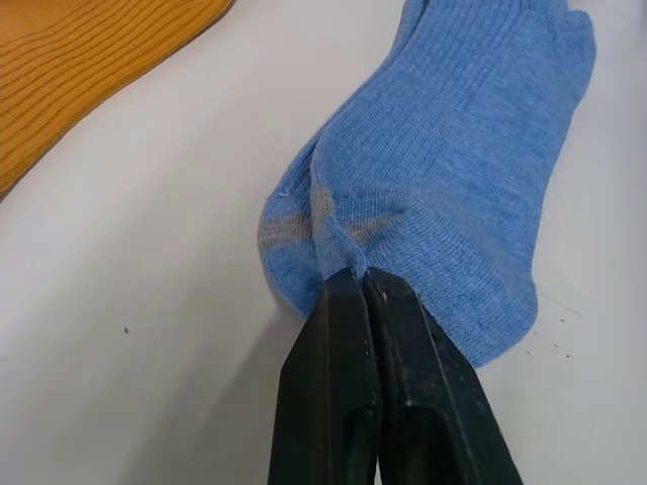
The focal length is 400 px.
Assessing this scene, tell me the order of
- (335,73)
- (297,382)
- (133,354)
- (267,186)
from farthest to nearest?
(335,73), (267,186), (133,354), (297,382)

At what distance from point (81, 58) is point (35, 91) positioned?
1.9 cm

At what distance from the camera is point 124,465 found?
0.09m

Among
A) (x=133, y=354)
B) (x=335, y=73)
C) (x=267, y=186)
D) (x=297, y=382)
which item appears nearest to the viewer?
(x=297, y=382)

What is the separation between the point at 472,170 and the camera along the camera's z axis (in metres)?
0.14

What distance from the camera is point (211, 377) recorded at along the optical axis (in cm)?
10.0

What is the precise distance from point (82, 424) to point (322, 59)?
14.5 centimetres

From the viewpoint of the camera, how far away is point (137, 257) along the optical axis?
0.11 metres

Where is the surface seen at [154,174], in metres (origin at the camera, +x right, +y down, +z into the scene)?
(-0.051, -0.020, 0.122)

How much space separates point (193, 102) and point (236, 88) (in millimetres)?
16

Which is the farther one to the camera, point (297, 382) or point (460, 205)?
point (460, 205)

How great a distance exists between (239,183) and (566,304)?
0.377 feet

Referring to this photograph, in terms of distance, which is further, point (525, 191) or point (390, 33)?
point (390, 33)

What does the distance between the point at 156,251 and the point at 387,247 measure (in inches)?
2.51

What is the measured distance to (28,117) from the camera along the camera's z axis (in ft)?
0.38

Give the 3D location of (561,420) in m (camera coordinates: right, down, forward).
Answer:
(0.069, 0.052, 0.114)

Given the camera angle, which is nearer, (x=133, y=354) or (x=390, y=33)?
(x=133, y=354)

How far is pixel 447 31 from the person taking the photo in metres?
0.17

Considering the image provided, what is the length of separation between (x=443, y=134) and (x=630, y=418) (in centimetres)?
10.8

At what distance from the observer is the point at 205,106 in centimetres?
13.7

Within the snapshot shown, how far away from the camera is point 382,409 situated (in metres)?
0.06

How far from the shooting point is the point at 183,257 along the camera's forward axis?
0.11m

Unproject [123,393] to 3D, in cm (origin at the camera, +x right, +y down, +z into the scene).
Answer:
(-4.7, 3.6, 9.4)
